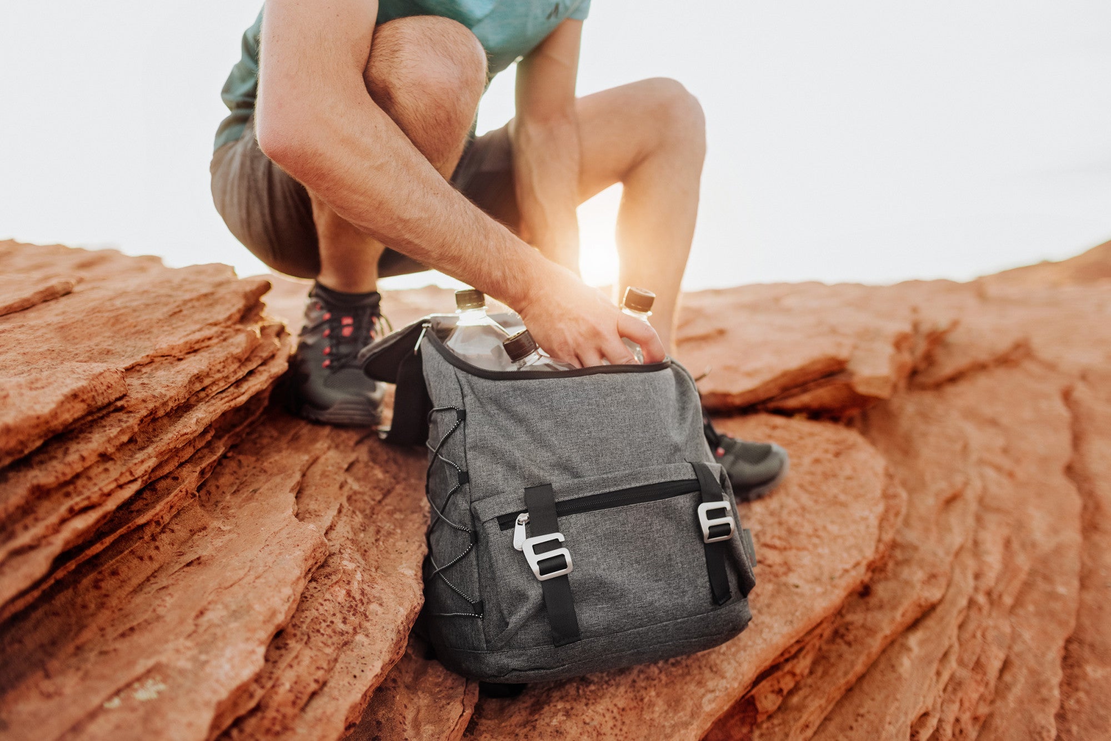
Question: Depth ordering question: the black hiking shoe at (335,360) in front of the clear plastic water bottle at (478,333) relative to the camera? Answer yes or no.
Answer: no

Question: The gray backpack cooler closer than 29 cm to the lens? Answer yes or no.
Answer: no

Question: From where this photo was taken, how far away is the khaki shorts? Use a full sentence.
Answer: Seen from the camera, the khaki shorts lie at a depth of 89.4 cm.

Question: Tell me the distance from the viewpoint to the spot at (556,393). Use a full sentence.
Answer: In this image, the depth of the spot at (556,393) is roughly 70.8 cm.

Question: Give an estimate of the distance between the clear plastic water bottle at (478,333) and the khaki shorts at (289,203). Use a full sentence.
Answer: Measured in 3D, the distance from the clear plastic water bottle at (478,333) to the khaki shorts at (289,203) is 31.5 cm.

